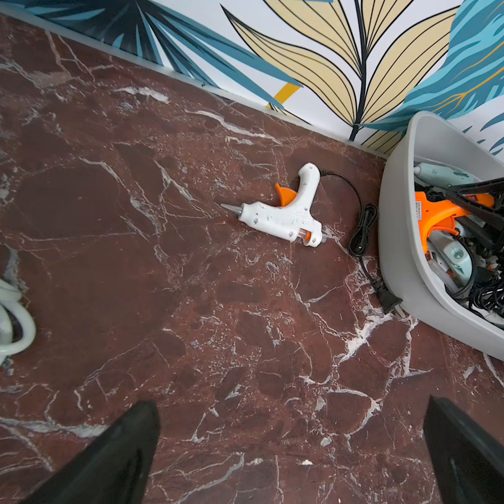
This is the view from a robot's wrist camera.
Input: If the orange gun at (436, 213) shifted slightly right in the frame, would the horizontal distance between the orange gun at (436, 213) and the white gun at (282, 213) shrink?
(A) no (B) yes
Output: A
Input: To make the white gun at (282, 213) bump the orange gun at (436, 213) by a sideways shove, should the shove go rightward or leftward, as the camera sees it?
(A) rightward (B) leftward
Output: A
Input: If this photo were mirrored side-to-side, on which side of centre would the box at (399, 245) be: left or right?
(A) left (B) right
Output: A
